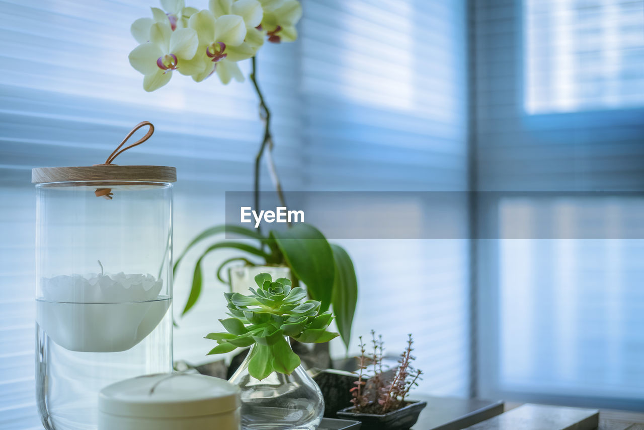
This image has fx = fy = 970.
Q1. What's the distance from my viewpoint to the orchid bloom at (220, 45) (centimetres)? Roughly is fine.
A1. I'd say 114 centimetres.

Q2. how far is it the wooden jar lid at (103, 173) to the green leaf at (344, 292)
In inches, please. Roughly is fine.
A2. Estimated: 18 inches.

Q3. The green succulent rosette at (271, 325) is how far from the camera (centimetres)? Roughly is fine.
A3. Depth: 97 centimetres.

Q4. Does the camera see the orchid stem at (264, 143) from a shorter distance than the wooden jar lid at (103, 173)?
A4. No.

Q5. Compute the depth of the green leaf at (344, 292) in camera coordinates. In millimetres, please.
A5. Roughly 1306 millimetres from the viewpoint.

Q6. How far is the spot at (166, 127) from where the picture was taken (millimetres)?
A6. About 1589 millimetres.

